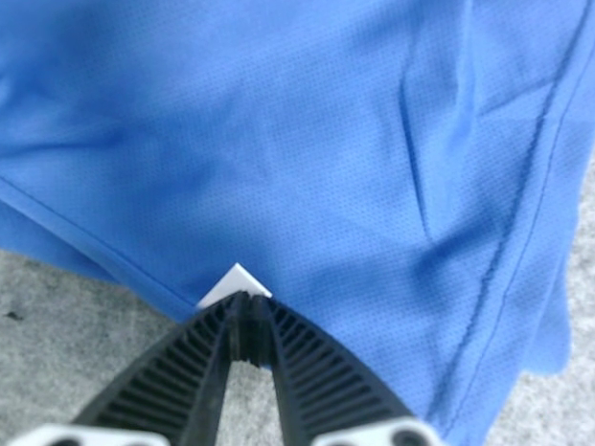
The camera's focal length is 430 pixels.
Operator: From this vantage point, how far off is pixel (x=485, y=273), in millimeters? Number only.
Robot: 145
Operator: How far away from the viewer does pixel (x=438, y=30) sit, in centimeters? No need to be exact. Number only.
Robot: 15
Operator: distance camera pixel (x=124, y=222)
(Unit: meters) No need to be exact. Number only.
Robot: 0.15
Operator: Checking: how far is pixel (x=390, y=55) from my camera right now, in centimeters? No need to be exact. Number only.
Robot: 15
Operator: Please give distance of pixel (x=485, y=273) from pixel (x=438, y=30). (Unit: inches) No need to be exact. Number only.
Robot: 3
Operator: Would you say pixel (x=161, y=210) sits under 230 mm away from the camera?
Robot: Yes
